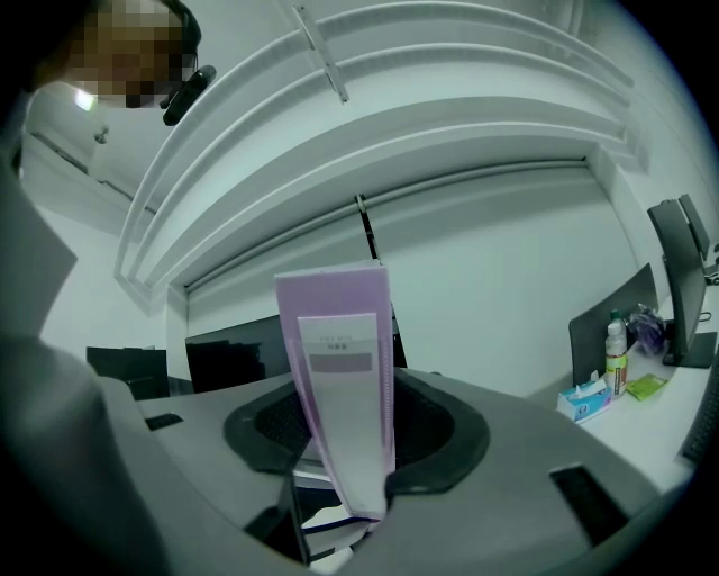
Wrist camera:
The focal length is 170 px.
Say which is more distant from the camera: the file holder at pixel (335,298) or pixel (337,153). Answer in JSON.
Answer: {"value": "pixel (337,153)"}
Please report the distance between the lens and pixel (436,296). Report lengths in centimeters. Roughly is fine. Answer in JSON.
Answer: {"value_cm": 66}
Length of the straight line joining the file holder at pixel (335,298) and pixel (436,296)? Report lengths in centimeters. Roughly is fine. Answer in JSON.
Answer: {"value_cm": 67}
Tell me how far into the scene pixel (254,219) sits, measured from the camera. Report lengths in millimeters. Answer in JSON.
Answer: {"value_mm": 794}
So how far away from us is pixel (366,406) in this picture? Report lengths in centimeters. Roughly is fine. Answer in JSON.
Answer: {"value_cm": 7}
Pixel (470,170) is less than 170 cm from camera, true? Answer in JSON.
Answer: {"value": true}
